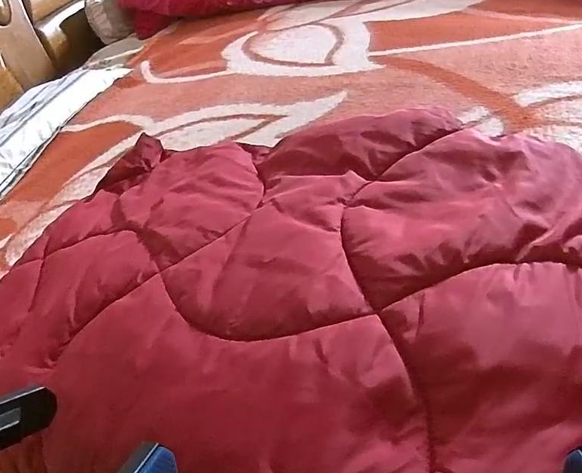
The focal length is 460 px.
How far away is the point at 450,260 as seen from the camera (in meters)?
0.195

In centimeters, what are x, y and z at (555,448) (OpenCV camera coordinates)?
(9.2, 7.3, 13.1)

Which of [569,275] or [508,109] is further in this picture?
[508,109]

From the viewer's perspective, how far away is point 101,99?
0.886 metres

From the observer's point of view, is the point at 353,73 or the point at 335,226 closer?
the point at 335,226

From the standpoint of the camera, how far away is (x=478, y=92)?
502 mm

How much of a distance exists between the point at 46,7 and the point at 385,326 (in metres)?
1.454

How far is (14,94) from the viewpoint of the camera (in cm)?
108.8

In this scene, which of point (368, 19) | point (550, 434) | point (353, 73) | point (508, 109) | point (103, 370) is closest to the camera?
point (550, 434)

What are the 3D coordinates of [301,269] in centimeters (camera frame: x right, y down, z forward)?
(0.5, 1.5, 21.0)

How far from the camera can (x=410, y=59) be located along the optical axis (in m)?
0.615

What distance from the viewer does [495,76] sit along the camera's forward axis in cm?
52.5

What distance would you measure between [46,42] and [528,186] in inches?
54.94

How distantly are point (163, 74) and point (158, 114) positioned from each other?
199 millimetres

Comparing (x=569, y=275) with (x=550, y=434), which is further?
(x=569, y=275)

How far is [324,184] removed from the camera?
0.864 ft

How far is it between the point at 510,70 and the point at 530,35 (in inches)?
5.93

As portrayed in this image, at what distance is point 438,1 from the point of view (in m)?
0.824

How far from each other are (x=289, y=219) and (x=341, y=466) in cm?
13.3

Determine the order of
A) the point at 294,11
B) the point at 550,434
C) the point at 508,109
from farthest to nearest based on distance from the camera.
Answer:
the point at 294,11 > the point at 508,109 > the point at 550,434

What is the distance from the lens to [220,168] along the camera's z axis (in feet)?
1.094

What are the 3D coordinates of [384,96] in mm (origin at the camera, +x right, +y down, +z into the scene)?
(109, -175, 545)

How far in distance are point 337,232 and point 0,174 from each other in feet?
2.553
